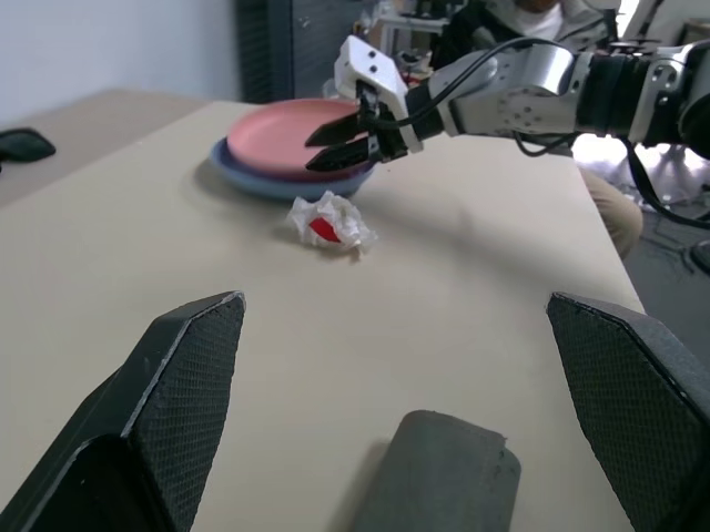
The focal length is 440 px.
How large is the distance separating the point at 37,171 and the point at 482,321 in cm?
51.1

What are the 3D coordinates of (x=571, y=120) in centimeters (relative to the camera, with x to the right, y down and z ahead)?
(17.0, -11.8, 34.5)

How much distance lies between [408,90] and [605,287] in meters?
0.248

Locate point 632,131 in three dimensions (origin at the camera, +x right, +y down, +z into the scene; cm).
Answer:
(20.7, -10.3, 32.5)

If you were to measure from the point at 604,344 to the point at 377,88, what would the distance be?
0.340 metres

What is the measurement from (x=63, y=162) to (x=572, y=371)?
60.1 cm

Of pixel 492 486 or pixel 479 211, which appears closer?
pixel 492 486

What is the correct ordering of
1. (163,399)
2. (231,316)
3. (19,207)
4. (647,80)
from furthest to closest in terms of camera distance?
(19,207), (647,80), (231,316), (163,399)

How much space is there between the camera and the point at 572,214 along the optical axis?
48.9 cm

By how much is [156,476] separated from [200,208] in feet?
1.346

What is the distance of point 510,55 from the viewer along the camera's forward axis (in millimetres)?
363

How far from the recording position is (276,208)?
451 mm

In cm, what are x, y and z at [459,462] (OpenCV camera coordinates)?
(4.7, 8.9, 20.0)

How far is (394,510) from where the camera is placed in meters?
0.190

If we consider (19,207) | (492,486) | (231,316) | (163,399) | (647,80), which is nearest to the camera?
(163,399)

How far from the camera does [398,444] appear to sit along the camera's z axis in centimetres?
21.4

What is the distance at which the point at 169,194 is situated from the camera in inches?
18.16

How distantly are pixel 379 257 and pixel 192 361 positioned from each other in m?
0.322

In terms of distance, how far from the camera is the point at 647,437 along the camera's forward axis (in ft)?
0.222

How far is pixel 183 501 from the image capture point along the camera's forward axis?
0.068 m

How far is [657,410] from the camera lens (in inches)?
2.58

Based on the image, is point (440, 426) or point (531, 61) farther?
point (531, 61)

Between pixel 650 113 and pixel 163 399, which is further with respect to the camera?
pixel 650 113
